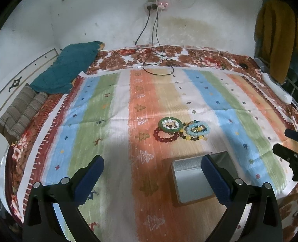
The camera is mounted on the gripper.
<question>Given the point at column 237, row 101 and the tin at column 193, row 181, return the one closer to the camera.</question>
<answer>tin at column 193, row 181</answer>
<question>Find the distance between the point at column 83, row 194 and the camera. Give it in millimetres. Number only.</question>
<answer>64</answer>
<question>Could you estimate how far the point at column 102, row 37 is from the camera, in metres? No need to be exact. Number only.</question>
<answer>0.79</answer>
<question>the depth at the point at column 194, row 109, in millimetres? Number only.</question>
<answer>420</answer>
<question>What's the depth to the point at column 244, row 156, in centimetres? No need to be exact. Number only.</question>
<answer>27</answer>
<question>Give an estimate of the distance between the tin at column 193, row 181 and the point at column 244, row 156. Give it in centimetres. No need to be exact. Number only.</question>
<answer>19</answer>
